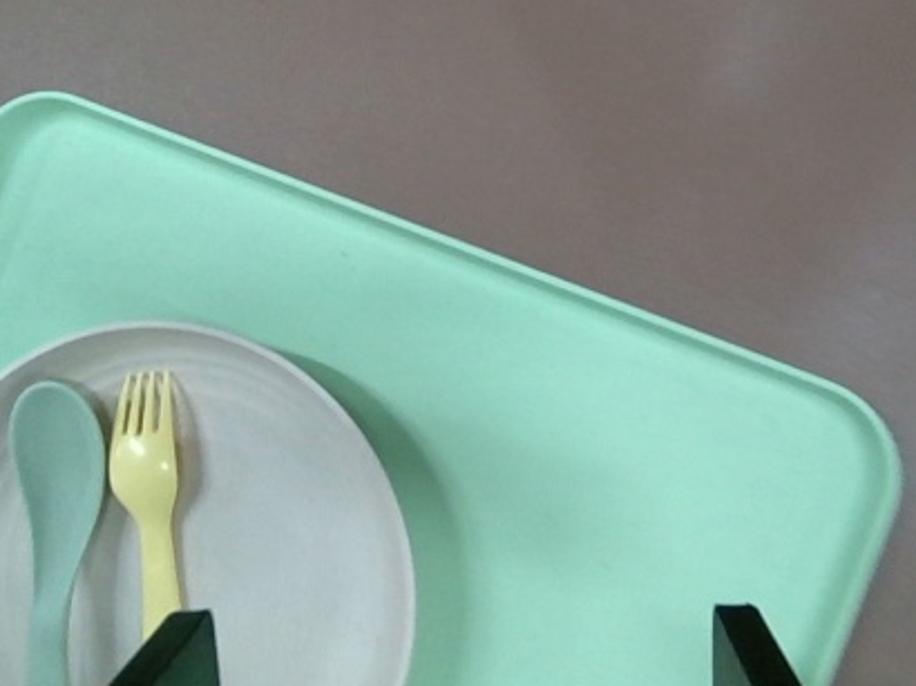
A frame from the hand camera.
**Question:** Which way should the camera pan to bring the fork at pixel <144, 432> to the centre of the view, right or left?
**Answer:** left

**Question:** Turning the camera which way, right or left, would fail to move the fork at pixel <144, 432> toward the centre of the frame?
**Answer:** right

